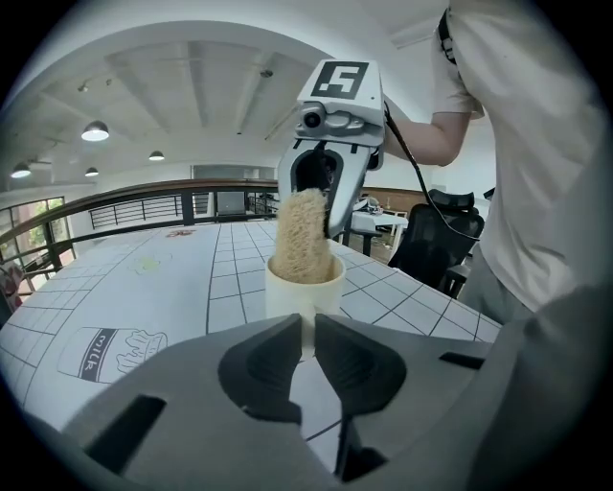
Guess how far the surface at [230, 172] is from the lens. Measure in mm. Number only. 5402
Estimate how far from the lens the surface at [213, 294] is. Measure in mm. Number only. 213
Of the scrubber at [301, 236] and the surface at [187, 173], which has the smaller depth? scrubber at [301, 236]
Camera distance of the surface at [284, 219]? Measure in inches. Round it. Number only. 5
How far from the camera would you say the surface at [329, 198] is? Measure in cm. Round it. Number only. 13
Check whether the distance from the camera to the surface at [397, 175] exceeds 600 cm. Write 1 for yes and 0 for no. 0
